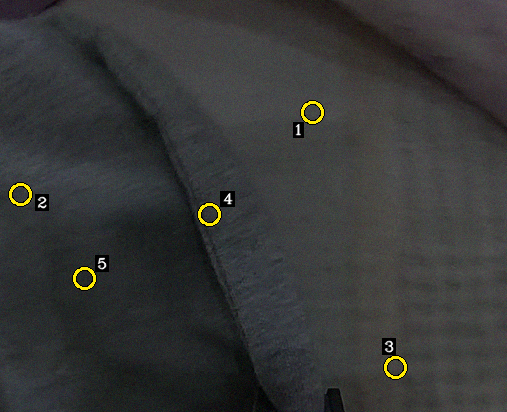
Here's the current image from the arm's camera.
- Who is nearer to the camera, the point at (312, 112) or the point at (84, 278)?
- The point at (84, 278) is the nearer one.
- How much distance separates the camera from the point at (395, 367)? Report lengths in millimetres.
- Depth: 138 millimetres.
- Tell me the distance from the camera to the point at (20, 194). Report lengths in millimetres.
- About 156 millimetres from the camera.
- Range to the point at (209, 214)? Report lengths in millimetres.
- The point at (209, 214) sits about 132 millimetres away.
